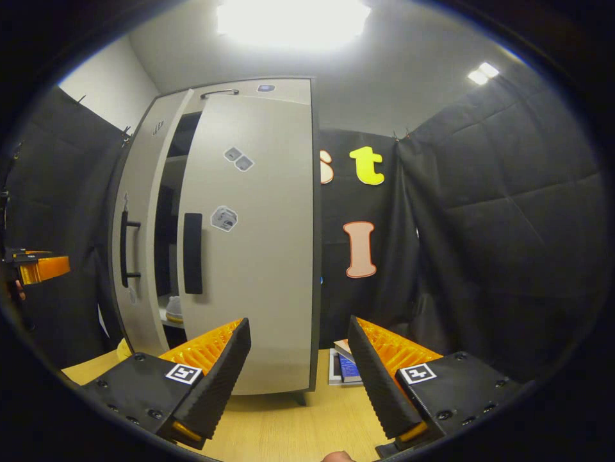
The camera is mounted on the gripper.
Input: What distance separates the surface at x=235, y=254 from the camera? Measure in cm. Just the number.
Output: 30.8
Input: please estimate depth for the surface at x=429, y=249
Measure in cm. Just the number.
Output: 93.5
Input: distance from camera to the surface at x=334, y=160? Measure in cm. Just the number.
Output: 111.5
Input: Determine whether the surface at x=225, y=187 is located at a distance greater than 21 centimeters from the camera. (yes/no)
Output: Yes
